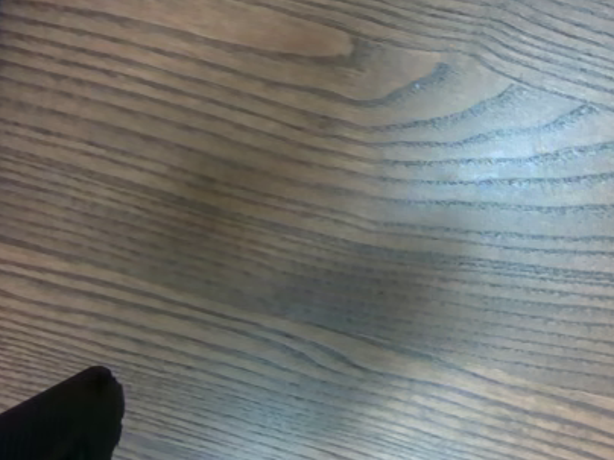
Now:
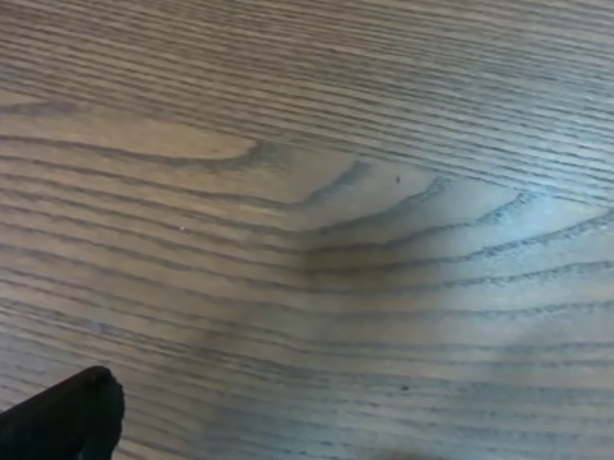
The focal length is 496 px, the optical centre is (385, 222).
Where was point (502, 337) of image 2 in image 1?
out of view
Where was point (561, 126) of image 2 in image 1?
out of view
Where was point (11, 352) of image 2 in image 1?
out of view
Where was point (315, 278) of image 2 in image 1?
out of view
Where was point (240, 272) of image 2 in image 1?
out of view
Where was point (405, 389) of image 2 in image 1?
out of view
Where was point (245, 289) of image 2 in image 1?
out of view
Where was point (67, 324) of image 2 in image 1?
out of view
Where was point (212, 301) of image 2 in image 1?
out of view
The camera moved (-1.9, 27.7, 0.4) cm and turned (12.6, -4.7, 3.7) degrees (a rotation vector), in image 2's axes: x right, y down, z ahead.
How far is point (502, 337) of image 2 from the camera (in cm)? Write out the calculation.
Match in image 1: out of view, so can't triangulate
Estimated depth ≈ 17.7 cm
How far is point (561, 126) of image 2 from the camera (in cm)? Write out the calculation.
Match in image 1: out of view, so can't triangulate
Estimated depth ≈ 18.0 cm
